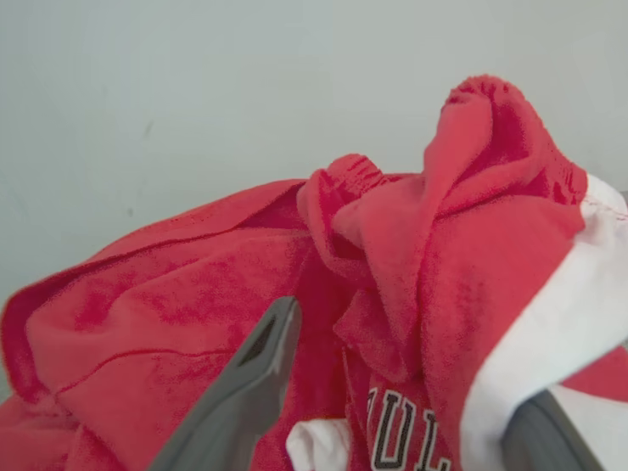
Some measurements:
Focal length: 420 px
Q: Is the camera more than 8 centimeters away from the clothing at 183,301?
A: Yes
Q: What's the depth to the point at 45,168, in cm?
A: 42.5 centimeters
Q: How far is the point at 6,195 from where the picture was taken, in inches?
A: 16.8 inches
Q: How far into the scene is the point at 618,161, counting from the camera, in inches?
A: 28.0 inches
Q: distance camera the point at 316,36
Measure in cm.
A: 43.8 centimeters
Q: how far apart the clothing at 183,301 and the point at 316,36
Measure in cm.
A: 37.6 centimeters
